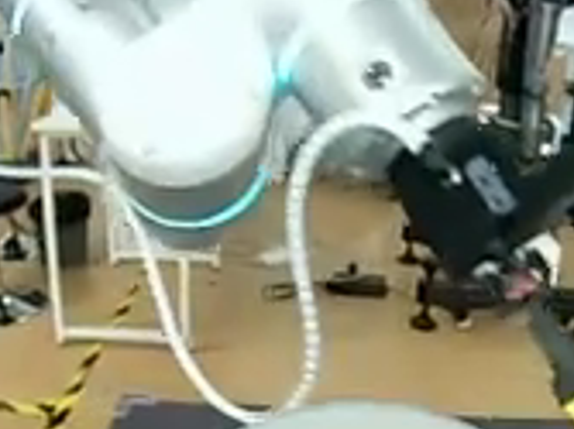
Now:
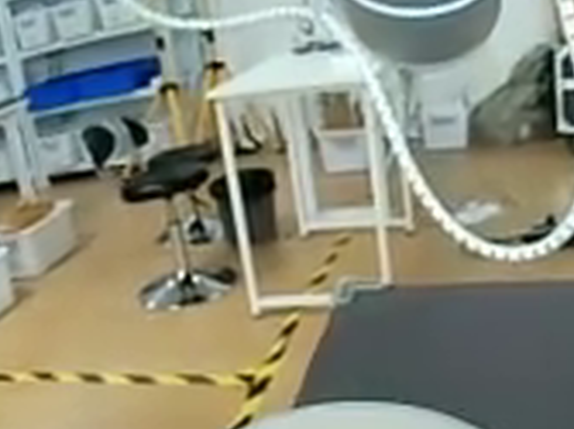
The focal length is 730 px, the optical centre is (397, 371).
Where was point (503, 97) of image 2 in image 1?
hidden
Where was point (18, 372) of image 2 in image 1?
out of view
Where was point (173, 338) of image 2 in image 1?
out of view
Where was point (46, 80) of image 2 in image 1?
out of view
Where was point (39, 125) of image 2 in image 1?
out of view
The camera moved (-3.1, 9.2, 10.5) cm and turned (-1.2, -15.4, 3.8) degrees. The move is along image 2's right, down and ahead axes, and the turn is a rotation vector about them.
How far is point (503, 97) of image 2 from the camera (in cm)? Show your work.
Match in image 1: hidden, so can't triangulate
Depth ≈ 372.7 cm
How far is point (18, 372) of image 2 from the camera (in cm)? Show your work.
Match in image 1: out of view, so can't triangulate
Depth ≈ 205.8 cm
